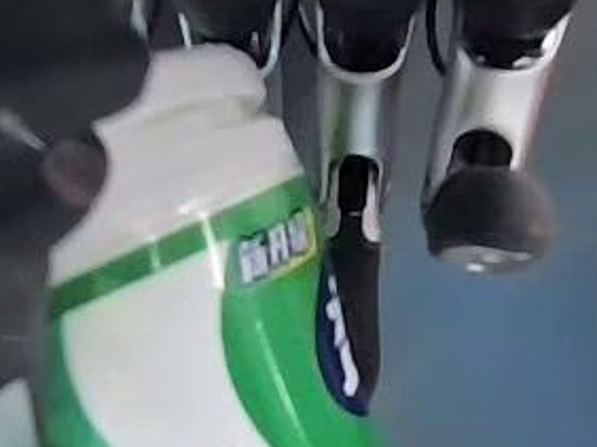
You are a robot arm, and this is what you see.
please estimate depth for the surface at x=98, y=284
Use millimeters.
About 85 mm.
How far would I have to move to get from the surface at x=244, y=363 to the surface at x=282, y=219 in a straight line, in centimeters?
That's roughly 2 cm.
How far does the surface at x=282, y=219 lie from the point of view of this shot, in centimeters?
Close to 9 cm.
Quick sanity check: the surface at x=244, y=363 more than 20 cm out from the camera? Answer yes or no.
No
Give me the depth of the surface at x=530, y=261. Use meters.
Approximately 0.11 m.
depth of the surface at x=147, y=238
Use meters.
Estimated at 0.08 m.
